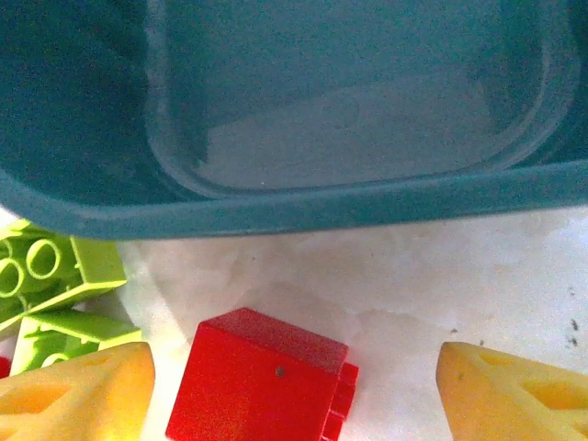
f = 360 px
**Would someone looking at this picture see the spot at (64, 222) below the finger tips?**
no

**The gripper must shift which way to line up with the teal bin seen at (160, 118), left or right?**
left

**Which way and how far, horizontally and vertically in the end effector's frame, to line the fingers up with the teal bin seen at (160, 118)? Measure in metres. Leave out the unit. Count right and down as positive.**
-0.046, -0.051

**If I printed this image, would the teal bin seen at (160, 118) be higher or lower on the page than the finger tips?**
higher

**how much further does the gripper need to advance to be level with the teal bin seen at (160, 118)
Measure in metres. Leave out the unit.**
0.058

